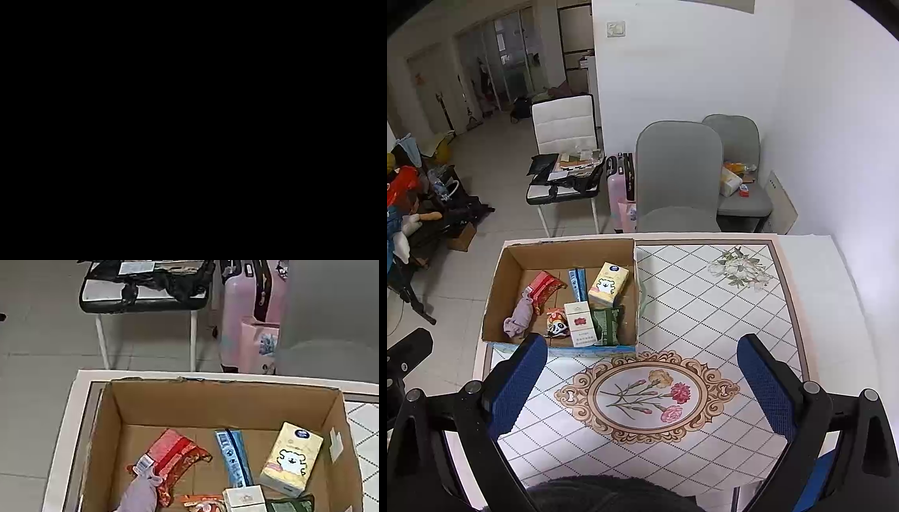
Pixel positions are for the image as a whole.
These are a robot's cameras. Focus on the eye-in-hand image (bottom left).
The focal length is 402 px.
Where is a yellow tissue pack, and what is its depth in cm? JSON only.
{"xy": [292, 458], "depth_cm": 55.3}
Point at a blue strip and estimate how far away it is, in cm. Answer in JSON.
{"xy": [233, 455], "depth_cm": 59.0}
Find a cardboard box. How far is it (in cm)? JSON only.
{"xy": [132, 403], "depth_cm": 59.3}
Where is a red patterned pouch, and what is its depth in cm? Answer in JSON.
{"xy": [174, 455], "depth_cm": 57.4}
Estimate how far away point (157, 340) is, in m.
1.733
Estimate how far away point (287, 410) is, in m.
0.595
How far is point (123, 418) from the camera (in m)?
0.625
